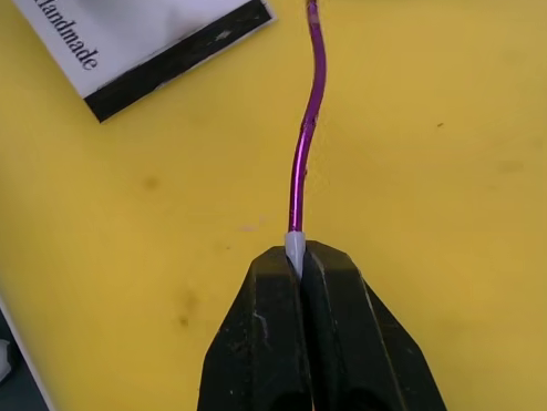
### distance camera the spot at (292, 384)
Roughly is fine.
approximately 2 inches

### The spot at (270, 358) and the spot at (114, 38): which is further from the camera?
the spot at (114, 38)

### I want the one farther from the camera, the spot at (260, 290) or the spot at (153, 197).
the spot at (153, 197)

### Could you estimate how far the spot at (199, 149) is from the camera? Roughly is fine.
approximately 6 inches

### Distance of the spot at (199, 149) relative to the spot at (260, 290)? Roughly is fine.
approximately 4 inches

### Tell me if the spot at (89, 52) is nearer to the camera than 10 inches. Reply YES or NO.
YES

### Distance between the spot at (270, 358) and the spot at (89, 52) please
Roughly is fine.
approximately 6 inches

